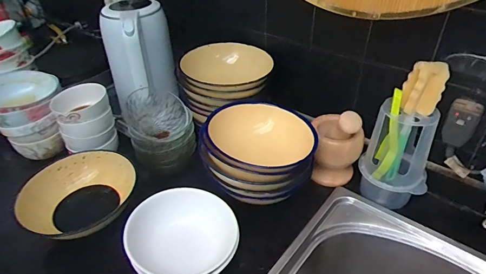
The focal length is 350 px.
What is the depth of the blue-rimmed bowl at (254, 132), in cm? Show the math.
Edges: (206, 133), (316, 133)
True span ~ 19.1 cm
Span in the image = 316 - 206 = 110 px
Depth = focal length * true span / span in the image = 350 * 19.1 / 110 = 60.8 cm
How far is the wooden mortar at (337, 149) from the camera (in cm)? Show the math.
Edges: (336, 114), (336, 187)
True span ~ 13.8 cm
Span in the image = 187 - 114 = 73 px
Depth = focal length * true span / span in the image = 350 * 13.8 / 73 = 66.2 cm
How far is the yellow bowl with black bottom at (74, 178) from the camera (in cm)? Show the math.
Edges: (19, 224), (134, 166)
True span ~ 22.4 cm
Span in the image = sqrt((134 - 19)**2 + (224 - 166)**2) = 129 px
Depth = focal length * true span / span in the image = 350 * 22.4 / 129 = 60.8 cm
